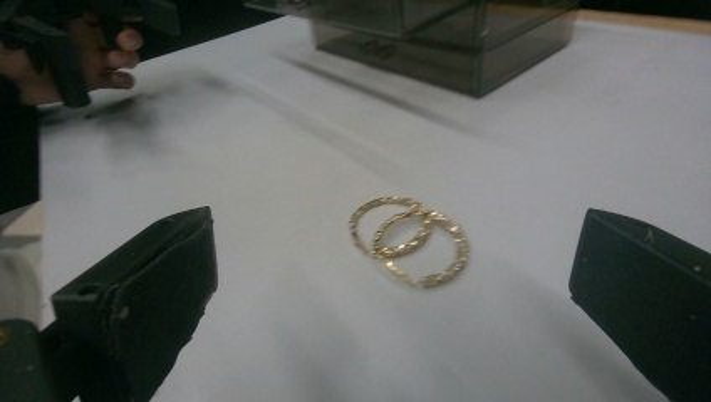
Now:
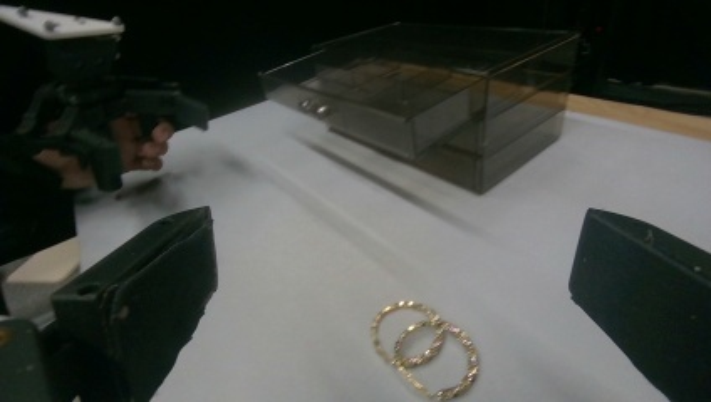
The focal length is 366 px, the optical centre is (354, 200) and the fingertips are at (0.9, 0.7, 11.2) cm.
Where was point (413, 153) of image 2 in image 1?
[401, 32]
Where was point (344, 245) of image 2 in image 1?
[325, 149]
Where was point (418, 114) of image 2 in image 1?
out of view
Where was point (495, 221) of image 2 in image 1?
[493, 122]
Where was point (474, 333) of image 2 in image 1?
[464, 223]
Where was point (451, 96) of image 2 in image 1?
out of view
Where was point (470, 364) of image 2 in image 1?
[459, 252]
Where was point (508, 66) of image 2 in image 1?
out of view
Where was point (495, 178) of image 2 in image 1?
[495, 82]
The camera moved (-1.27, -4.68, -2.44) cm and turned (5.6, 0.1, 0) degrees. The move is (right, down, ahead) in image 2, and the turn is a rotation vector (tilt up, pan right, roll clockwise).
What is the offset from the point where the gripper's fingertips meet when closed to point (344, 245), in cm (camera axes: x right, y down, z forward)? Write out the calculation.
In image 1: (325, 149)
Lens distortion: small
With the camera's turn undone = (325, 149) rotated by (-5.6, -0.1, 0) degrees = (325, 185)
Shift in y = 185 - 245 = -60 px
Pixels from centre = 185 - 200 = -15 px
Depth = (focal length * move down - pixels from centre * move ahead) / shift = (366 * (-4.68) - (-15) * (-2.44)) / (-60) = (-1712.88 - 36.6) / (-60) = -1749.48 / (-60) = 29.2 cm
Right of the camera = (x - centre x) * depth / focal length = (344 - 354) * 29.2 / 366 = -0.8 cm
Down from the camera = (y - centre y) * depth / focal length = (245 - 200) * 29.2 / 366 = 3.6 cm
From the fingertips = (right, down, depth) - fingertips = (-0.8, 3.6, 29.2) - (0.9, 0.7, 11.2) = (-1.7, 2.9, 18.0) cm
Between the fingers? no
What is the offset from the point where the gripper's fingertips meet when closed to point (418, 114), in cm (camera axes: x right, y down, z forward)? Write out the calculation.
In image 1: out of view, so can't triangulate
Depth by eye: about 23.3 cm
Right of the camera = (x - centre x) * depth / focal length = (418 - 354) * 23.3 / 366 = 4.1 cm
Down from the camera = (y - centre y) * depth / focal length = (114 - 200) * 23.3 / 366 = -5.5 cm
From the fingertips = (right, down, depth) - fingertips = (4.1, -5.5, 23.3) - (0.9, 0.7, 11.2) = (3.2, -6.2, 12.1) cm
Between the fingers? no
